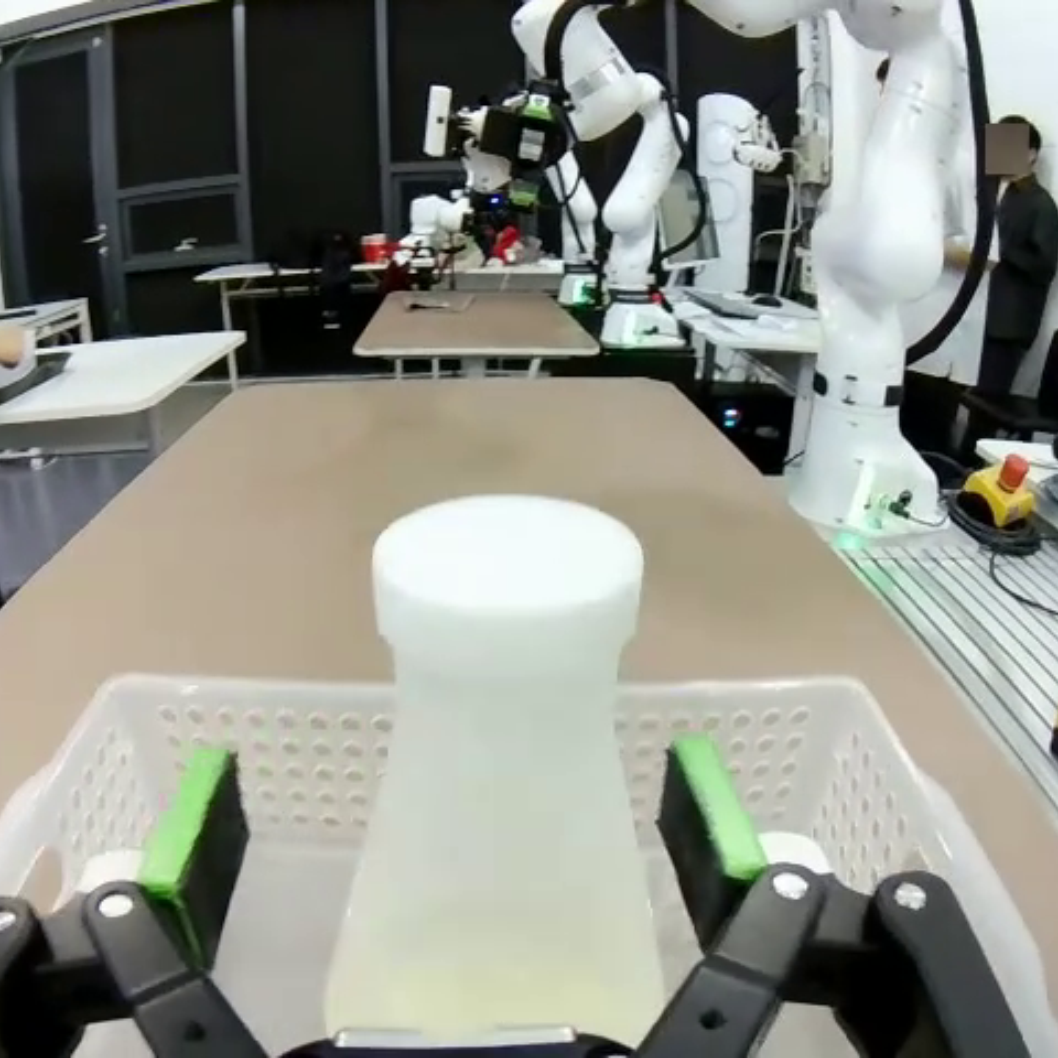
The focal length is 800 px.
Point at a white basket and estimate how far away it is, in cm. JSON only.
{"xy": [814, 754], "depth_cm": 26.9}
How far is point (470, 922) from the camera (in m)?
0.149
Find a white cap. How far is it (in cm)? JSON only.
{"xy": [494, 585], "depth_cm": 13.1}
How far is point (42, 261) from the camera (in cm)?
452.8
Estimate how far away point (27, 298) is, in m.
4.621
